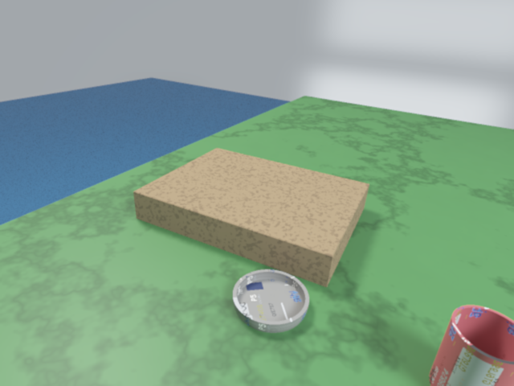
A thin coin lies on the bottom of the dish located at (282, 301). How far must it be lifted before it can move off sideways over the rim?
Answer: roughly 0.8 centimeters
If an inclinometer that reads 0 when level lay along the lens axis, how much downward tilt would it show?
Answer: roughly 27 deg
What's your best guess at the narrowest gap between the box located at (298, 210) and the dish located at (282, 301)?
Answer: roughly 1.2 centimeters
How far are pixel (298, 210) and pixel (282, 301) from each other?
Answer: roughly 10.7 centimeters
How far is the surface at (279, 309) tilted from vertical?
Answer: roughly 90 deg
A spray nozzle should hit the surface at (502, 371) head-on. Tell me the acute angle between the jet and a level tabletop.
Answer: roughly 1 deg
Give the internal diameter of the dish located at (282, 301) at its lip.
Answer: roughly 5.8 centimeters
